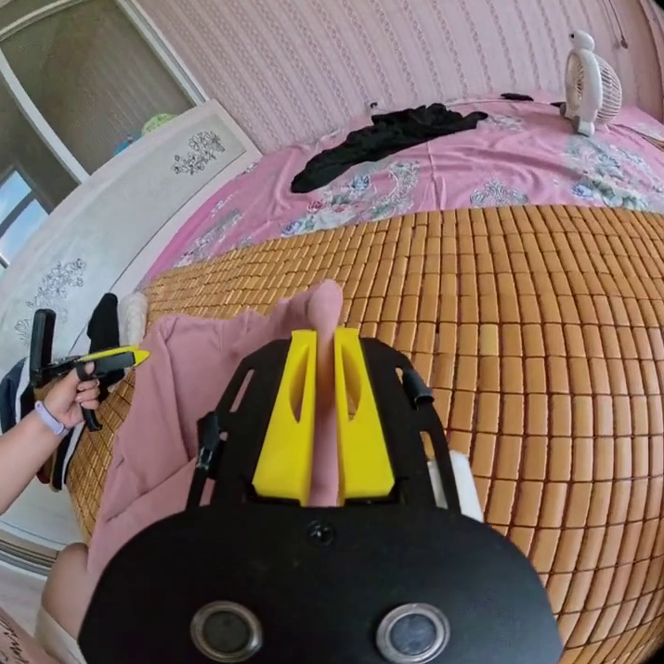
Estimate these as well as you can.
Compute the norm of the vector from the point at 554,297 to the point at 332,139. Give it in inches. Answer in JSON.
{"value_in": 44.2}
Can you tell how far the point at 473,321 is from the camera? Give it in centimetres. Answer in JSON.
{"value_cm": 26.7}
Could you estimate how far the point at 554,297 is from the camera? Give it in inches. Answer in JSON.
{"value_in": 9.1}
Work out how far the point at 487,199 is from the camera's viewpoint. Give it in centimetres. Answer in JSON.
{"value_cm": 37.2}
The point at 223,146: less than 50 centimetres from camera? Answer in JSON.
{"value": false}
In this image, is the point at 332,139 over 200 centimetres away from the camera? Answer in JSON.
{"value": false}
